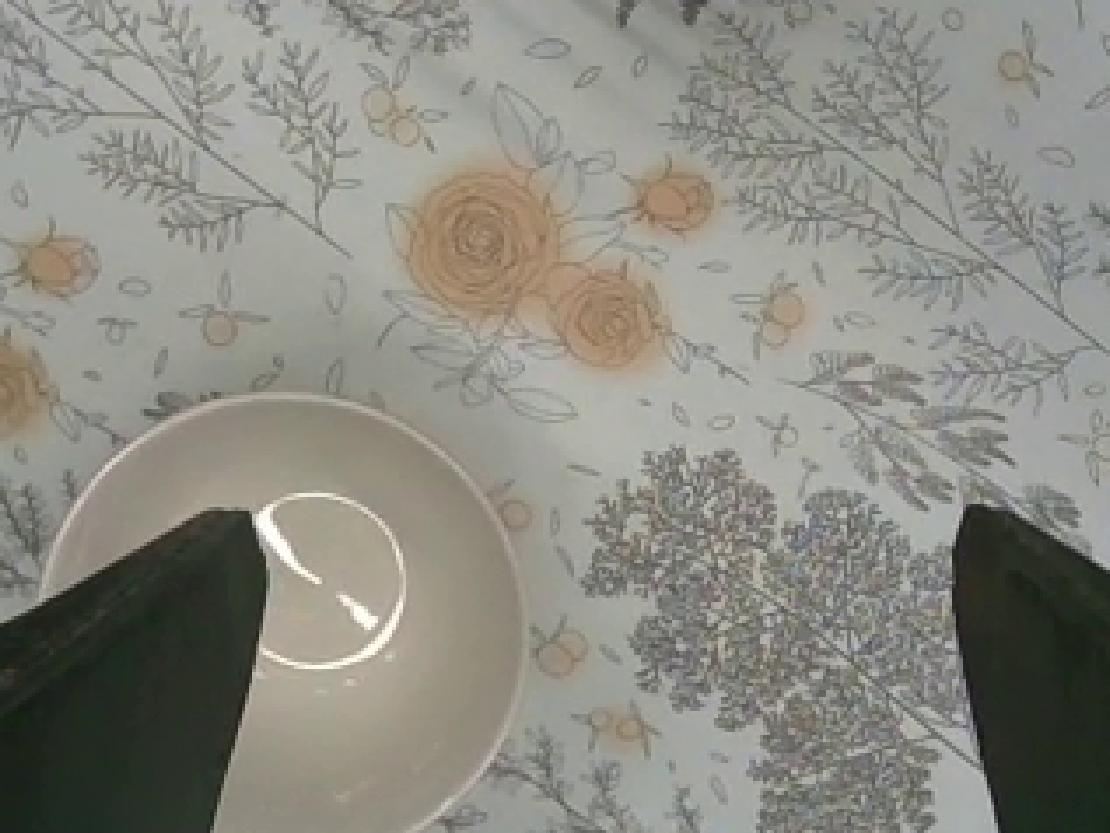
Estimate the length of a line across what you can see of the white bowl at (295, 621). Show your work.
Actual size ≈ 11.6 cm
Opposite edges: (180, 417), (440, 816)
Size in the image = √((440 - 180)² + (816 - 417)²) = 476 px
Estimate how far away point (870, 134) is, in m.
0.398
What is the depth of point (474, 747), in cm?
34.0
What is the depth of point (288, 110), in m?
0.382
